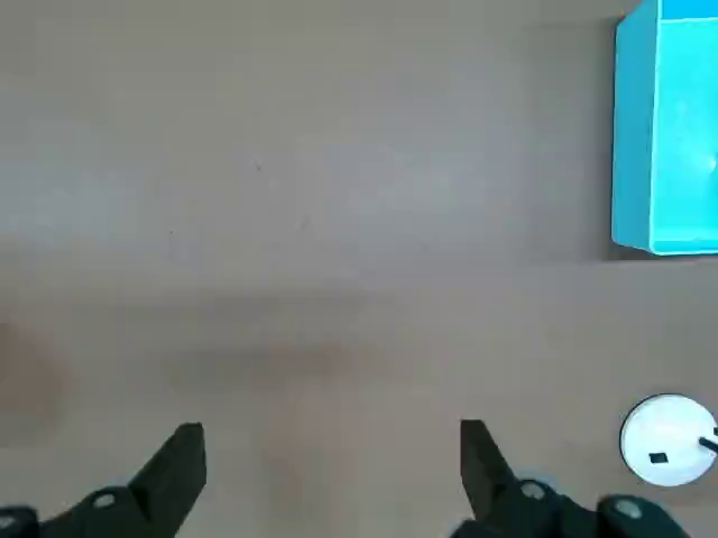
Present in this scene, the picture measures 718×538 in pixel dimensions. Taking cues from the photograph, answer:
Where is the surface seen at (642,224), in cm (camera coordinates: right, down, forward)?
(35.9, -5.9, 54.9)

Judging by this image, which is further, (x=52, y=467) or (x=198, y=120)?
(x=52, y=467)

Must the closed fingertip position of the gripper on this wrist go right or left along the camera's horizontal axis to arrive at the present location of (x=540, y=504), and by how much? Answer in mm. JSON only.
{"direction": "right", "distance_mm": 46}

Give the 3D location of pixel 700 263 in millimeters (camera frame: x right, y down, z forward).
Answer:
(490, -10, 620)

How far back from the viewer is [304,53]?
1.947ft

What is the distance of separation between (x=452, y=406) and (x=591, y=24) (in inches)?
22.45

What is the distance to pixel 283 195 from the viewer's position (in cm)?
61.5

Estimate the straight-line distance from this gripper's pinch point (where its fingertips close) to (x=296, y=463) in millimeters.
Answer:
563

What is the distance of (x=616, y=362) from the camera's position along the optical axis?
637 millimetres

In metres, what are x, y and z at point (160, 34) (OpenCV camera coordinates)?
(-0.274, -0.326, 0.592)

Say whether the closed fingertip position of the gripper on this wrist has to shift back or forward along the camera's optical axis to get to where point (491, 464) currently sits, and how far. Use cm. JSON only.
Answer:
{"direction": "back", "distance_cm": 4.7}

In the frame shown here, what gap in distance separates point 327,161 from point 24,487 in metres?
0.678

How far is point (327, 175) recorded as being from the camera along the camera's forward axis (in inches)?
24.07

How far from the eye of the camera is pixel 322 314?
63.3 centimetres

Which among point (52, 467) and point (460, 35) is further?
point (52, 467)

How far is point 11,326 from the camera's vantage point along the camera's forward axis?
2.089ft

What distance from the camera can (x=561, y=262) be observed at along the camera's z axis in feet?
2.040

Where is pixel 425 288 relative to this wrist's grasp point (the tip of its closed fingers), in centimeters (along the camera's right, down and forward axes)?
(10.3, -2.9, 47.2)

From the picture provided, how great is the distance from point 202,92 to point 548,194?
505 mm

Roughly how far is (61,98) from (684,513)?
1.102 metres

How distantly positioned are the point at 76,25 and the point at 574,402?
0.890 m

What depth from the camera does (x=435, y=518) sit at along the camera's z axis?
0.666 m

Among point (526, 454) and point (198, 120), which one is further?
point (526, 454)

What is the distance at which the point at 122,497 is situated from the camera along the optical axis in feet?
0.319

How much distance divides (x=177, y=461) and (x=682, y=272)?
0.722 m
